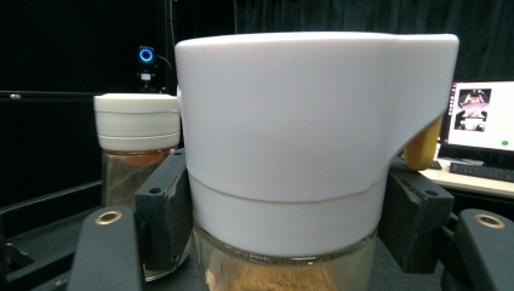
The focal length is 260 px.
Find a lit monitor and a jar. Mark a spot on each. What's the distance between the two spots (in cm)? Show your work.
Lit monitor: at (481, 114), depth ≈ 154.0 cm
Jar: at (291, 140), depth ≈ 5.4 cm
Gap in the image plane ≈ 133.2 cm
Depth gap = 154.0 - 5.4 = 148.6 cm
Total distance = √(gap in the image plane² + depth gap²) = √(133.2² + 148.6²) = 199.6 cm
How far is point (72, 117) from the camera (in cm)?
92.5
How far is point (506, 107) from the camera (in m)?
1.46
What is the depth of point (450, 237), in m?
0.07
